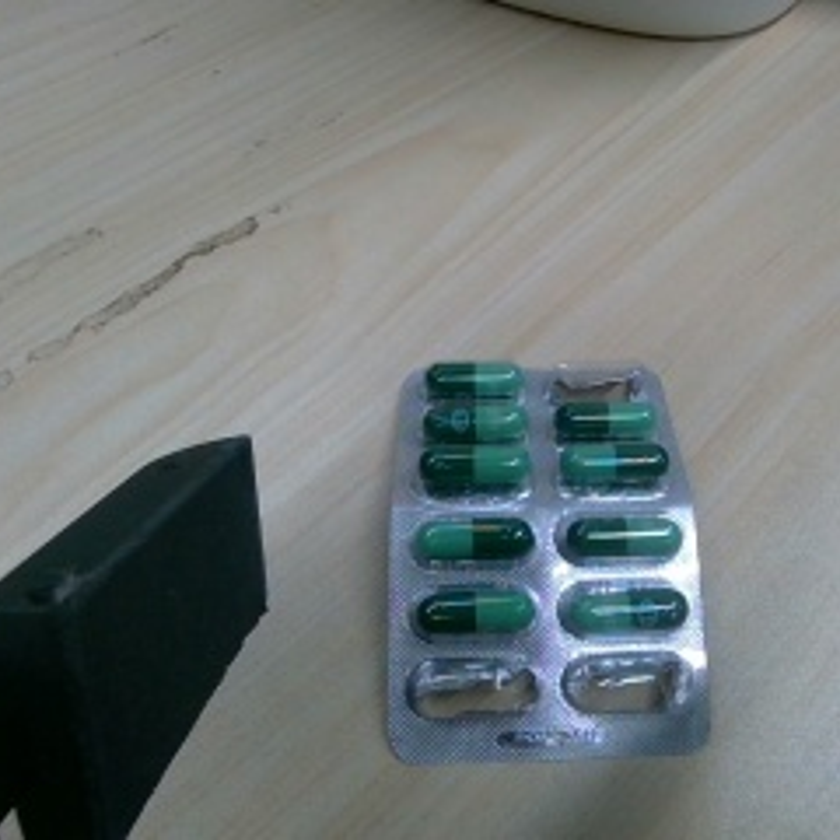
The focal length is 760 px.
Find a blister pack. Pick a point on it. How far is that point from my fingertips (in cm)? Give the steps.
Where the fingertips would meet: pixel (590, 470), depth ≈ 11.4 cm
Blister pack: pixel (547, 614), depth ≈ 14.2 cm
Forward = object depth - fingertip depth = 14.2 - 11.4 = 2.8 cm
Right of the fingertips ≈ -0.5 cm
Down from the fingertips ≈ 2.9 cm
Total distance = √(forward² + right² + down²) = √(2.8² + (-0.5)² + 2.9²) = 4.1 cm
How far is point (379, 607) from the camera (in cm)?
14.8
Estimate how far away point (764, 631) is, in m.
0.150
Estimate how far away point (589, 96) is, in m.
0.222
